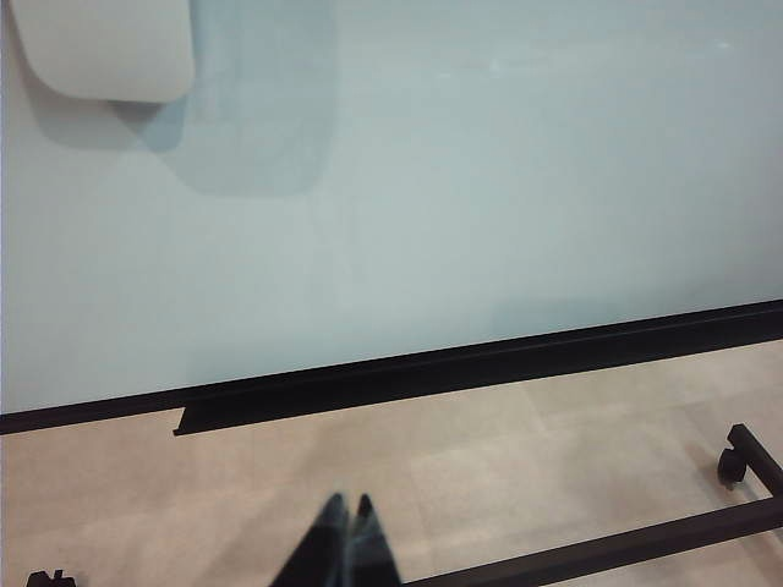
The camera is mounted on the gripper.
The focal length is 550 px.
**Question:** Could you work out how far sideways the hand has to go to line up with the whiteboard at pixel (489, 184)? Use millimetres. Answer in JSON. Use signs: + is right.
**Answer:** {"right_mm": 57}

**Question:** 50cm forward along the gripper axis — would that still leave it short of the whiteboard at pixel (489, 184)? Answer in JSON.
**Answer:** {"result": false}

